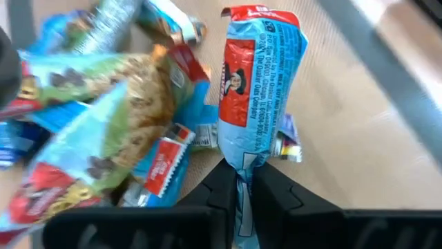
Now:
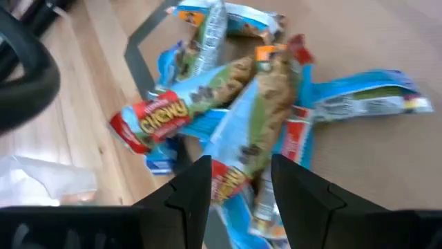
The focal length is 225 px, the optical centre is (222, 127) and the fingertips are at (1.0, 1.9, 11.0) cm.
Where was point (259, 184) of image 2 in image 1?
[119, 200]
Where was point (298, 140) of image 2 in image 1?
[169, 162]
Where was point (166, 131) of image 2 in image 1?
[3, 112]
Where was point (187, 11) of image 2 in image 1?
out of view
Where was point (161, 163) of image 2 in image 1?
[2, 153]
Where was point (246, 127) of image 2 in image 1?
[101, 134]
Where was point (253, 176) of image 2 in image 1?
[103, 193]
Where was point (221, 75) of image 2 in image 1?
[105, 63]
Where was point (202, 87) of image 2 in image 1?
[72, 70]
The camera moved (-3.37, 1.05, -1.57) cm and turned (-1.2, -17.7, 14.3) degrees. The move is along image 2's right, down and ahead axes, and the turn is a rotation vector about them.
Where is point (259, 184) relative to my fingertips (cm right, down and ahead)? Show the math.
Match in image 1: (119, 200)
Lens distortion: small
Corrected for the turn = (119, 200) rotated by (1.2, 17.7, -14.3) degrees = (213, 203)
Disparity in x = 213 - 259 = -46 px
Pixels from centre = 213 - 222 = -9 px
Depth = (focal length * move right - pixels from centre * move ahead) / disparity = (225 * (-3.37) - (-9) * (-1.57)) / (-46) = (-758.25 - 14.13) / (-46) = -772.38 / (-46) = 16.8 cm
Right of the camera = (x - centre x) * depth / focal length = (259 - 222) * 16.8 / 225 = 2.8 cm
Down from the camera = (y - centre y) * depth / focal length = (184 - 127) * 16.8 / 225 = 4.3 cm
Offset = (right, down, depth) - fingertips = (2.8, 4.3, 16.8) - (1.0, 1.9, 11.0) = (1.8, 2.4, 5.8) cm
If I closed now, would that point be between the fingertips? no
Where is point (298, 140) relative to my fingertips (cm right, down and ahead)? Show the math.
Match in image 1: (169, 162)
Lens distortion: small
Corrected for the turn = (169, 162) rotated by (1.2, 17.7, -14.3) degrees = (248, 160)
Disparity in x = 248 - 298 = -50 px
Pixels from centre = 248 - 222 = 26 px
Depth = (focal length * move right - pixels from centre * move ahead) / disparity = (225 * (-3.37) - 26 * (-1.57)) / (-50) = (-758.25 - (-40.82)) / (-50) = -717.43 / (-50) = 14.3 cm
Right of the camera = (x - centre x) * depth / focal length = (298 - 222) * 14.3 / 225 = 4.8 cm
Down from the camera = (y - centre y) * depth / focal length = (140 - 127) * 14.3 / 225 = 0.8 cm
Offset = (right, down, depth) - fingertips = (4.8, 0.8, 14.3) - (1.0, 1.9, 11.0) = (3.8, -1.1, 3.3) cm
If I closed now, would that point be between the fingertips? no
